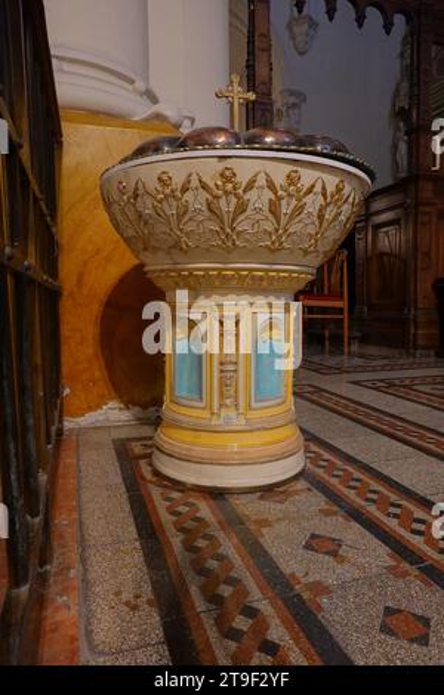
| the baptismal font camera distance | 209 centimetres. |
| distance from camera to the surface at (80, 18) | 293 centimetres. |
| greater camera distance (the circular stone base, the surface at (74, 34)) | The surface at (74, 34). |
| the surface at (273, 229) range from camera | 196 centimetres. |
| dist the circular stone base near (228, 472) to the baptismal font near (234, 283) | 58 centimetres. |
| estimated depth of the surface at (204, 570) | 165 centimetres. |
